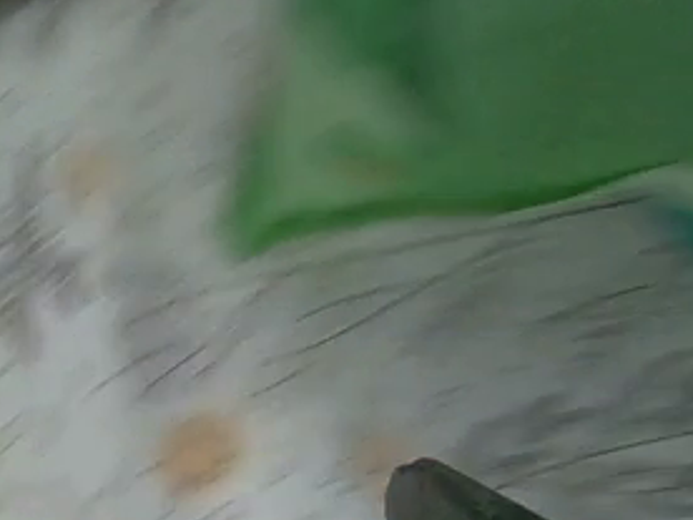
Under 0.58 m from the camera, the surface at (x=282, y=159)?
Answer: Yep
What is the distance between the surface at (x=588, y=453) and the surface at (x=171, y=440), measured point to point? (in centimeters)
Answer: 10.0
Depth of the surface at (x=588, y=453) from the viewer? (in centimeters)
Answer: 26.4
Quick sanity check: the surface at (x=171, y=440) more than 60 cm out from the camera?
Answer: Nope
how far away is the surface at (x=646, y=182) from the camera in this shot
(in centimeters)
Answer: 20.6
